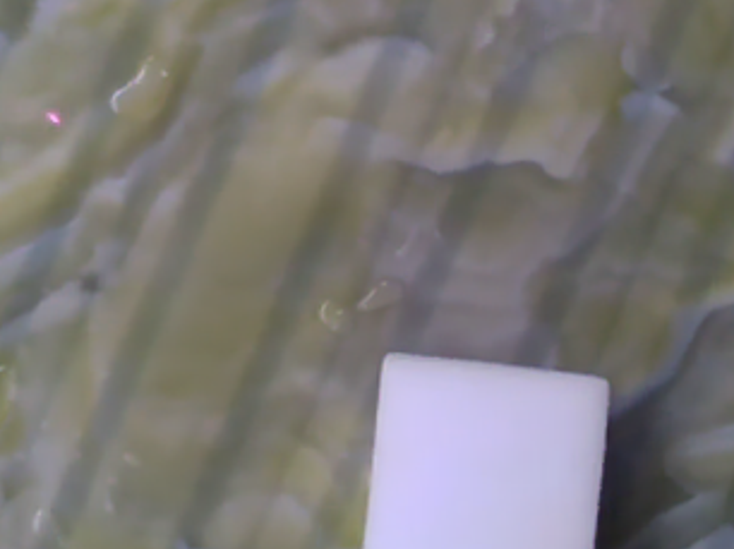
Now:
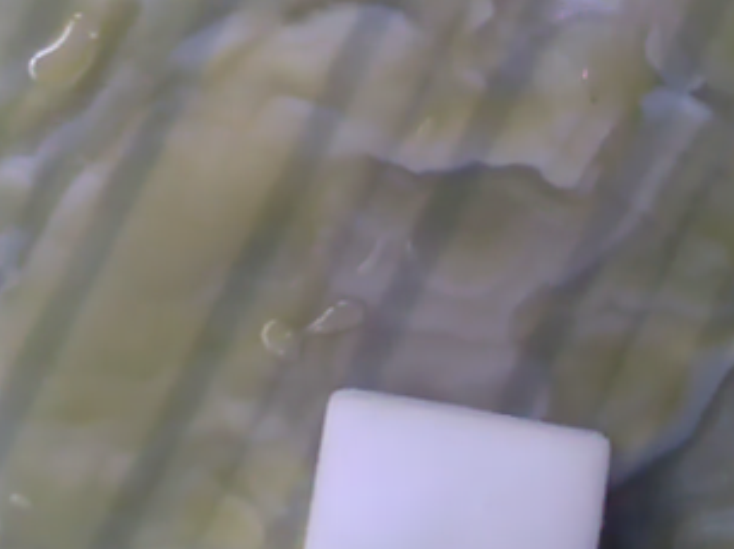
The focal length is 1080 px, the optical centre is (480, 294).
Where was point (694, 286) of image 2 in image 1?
[672, 253]
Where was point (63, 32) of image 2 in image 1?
[138, 73]
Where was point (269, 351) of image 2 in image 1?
[327, 326]
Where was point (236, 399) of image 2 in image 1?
[303, 367]
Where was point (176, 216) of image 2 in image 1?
[243, 221]
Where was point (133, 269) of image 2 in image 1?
[210, 266]
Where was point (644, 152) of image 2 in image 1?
[624, 145]
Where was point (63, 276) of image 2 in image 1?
[154, 275]
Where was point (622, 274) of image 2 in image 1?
[612, 246]
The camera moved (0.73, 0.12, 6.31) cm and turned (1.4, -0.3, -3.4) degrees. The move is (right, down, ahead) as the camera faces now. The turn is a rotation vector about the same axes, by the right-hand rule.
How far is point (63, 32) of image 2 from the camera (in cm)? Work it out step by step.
Same point in image 1: (138, 73)
Lens distortion: small
With the camera's turn undone = (138, 73) rotated by (-1.4, 0.3, 3.4) degrees = (159, 81)
Disparity in x = 159 - 63 = 96 px
Pixels from centre = 159 - 480 = -321 px
Depth = (focal length * move right - pixels from centre * move ahead) / disparity = (1080 * 0.73 - (-321) * 6.31) / 96 = (788.4 - (-2025.51)) / 96 = 2813.91 / 96 = 29.3 cm
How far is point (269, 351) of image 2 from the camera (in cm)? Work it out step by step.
Same point in image 1: (327, 326)
Lens distortion: small
With the camera's turn undone = (327, 326) rotated by (-1.4, 0.3, 3.4) degrees = (330, 343)
Disparity in x = 330 - 269 = 61 px
Pixels from centre = 330 - 480 = -150 px
Depth = (focal length * move right - pixels from centre * move ahead) / disparity = (1080 * 0.73 - (-150) * 6.31) / 61 = (788.4 - (-946.5)) / 61 = 1734.9 / 61 = 28.4 cm
